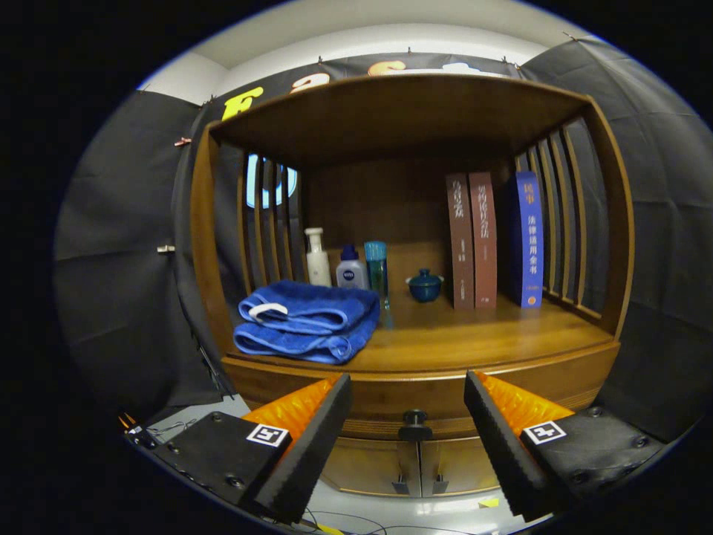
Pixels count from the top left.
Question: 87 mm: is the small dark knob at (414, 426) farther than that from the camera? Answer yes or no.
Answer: yes

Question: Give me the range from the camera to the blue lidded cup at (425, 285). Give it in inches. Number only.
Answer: 17.3

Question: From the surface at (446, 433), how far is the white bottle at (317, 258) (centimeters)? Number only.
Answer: 40.4

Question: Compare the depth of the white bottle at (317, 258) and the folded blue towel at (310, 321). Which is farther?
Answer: white bottle

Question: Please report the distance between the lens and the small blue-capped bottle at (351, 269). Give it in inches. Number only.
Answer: 19.0

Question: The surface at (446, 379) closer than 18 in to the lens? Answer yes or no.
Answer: yes

